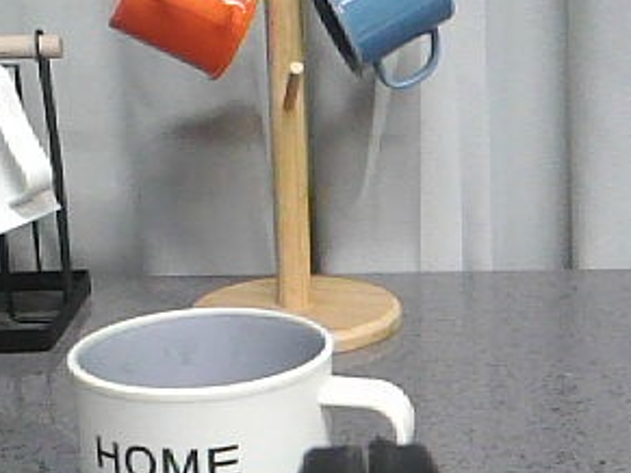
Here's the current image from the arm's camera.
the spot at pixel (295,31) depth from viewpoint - 618 mm
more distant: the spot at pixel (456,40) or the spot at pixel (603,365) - the spot at pixel (456,40)
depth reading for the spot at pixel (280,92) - 614 mm
